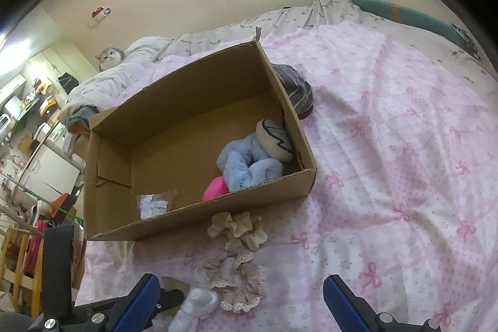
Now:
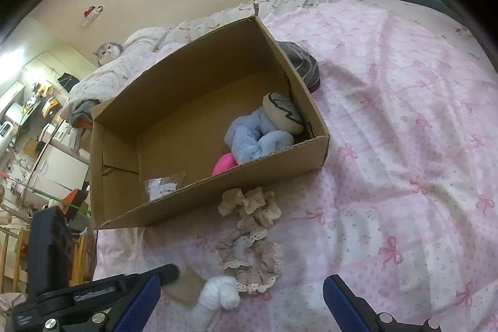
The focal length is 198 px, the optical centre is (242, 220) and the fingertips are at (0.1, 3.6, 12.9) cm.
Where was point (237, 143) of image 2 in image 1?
[229, 168]
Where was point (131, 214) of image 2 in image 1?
[123, 229]
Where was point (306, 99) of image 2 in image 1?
[297, 130]
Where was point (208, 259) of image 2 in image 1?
[196, 277]
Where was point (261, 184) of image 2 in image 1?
[249, 208]
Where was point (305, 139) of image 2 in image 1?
[293, 170]
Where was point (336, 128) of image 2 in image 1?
[325, 156]
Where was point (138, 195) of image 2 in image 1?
[129, 209]
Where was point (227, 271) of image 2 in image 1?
[213, 290]
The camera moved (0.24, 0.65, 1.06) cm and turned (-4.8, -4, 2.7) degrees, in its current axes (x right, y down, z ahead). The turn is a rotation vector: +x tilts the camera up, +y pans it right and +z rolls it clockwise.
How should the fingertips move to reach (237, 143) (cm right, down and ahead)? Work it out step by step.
Same point in image 1: (229, 168)
Lens distortion: small
Corrected for the turn = (229, 168) rotated by (4.8, 4, -2.7) degrees = (240, 150)
Disparity in y = 150 − 143 = 7 px, too small to triangulate
Estimated depth ≈ 19.0 cm
Right of the camera ≈ -0.4 cm
Down from the camera ≈ -7.9 cm
From the fingertips = (right, down, depth) − fingertips = (-0.4, -7.9, 19.0) − (0.1, 3.6, 12.9) = (-0.5, -11.5, 6.1) cm
Between the fingers? no
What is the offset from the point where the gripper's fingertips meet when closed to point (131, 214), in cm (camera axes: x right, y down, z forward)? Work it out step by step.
Same point in image 1: (123, 229)
Lens distortion: too large to triangulate
Estimated depth ≈ 18.8 cm
Right of the camera ≈ -11.9 cm
Down from the camera ≈ -0.7 cm
From the fingertips = (right, down, depth) − fingertips = (-11.9, -0.7, 18.8) − (0.1, 3.6, 12.9) = (-12.0, -4.3, 5.9) cm
Between the fingers? no
